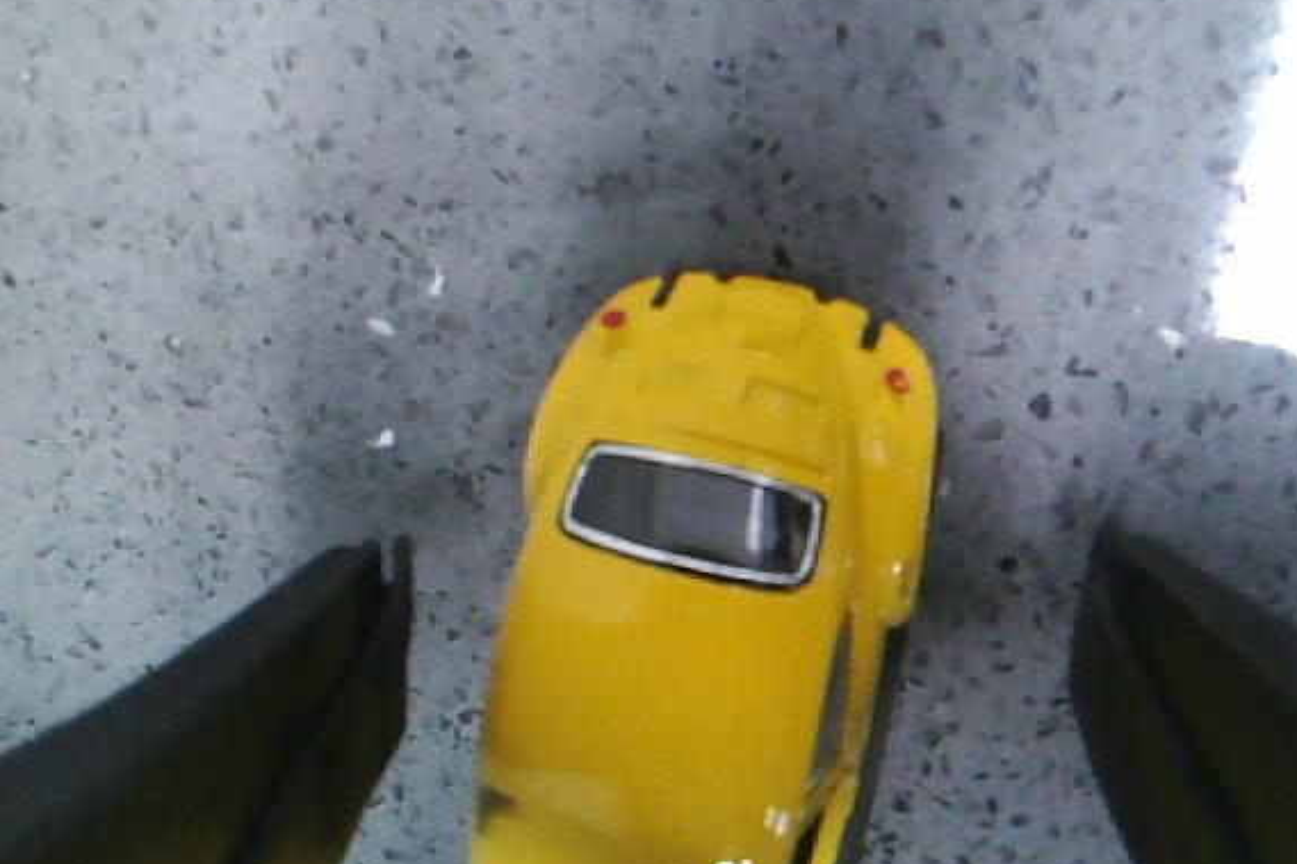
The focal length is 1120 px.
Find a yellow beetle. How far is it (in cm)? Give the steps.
Location: (730, 470)
Opposite edges: (512, 597), (885, 658)
Size in pixels = sqrt((885 - 512)^2 + (658 - 597)^2) = 378 px
Real size ≈ 4.0 cm
Distance from the camera = focal length * real size / size in pixels = 1120 * 4.0 / 378 = 11.9 cm
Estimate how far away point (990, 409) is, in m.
0.133
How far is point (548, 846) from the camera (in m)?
0.104
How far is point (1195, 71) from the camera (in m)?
0.121
